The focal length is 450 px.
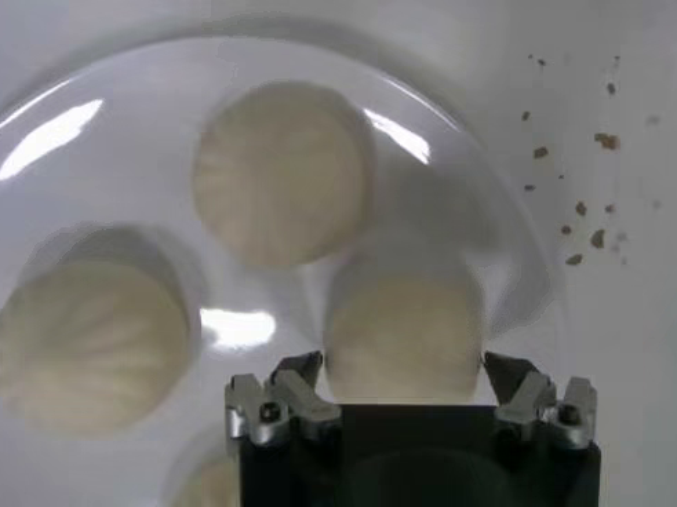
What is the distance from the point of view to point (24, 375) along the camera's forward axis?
193 millimetres

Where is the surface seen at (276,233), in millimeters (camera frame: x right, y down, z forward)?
(-29, -10, 223)

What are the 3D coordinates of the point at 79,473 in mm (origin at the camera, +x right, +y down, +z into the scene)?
(-132, 112, 243)

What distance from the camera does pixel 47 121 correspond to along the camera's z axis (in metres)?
0.216

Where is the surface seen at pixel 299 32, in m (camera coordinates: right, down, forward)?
(-0.020, -0.115, 0.237)

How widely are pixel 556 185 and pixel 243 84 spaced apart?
175 mm

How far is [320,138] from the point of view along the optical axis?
0.713ft

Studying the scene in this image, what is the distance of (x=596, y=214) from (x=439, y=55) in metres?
0.126

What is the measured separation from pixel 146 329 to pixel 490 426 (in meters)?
0.148

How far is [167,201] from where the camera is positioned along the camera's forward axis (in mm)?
234

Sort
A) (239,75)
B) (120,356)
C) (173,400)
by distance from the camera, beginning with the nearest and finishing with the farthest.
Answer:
(120,356) → (239,75) → (173,400)

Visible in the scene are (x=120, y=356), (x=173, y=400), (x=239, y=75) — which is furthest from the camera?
(x=173, y=400)

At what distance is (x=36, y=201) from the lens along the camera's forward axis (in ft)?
0.738

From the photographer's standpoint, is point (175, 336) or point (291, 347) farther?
point (291, 347)

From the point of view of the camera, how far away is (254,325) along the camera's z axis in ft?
0.793

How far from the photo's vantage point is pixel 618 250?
247mm

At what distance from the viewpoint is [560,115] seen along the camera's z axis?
24.2 centimetres

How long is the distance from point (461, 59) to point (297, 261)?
14.0 centimetres

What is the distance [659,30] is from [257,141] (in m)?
0.235

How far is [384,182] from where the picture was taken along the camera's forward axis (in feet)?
0.767

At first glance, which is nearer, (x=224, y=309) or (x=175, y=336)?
(x=175, y=336)

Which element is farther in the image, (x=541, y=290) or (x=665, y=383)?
(x=665, y=383)

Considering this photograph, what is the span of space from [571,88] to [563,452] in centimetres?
19.7
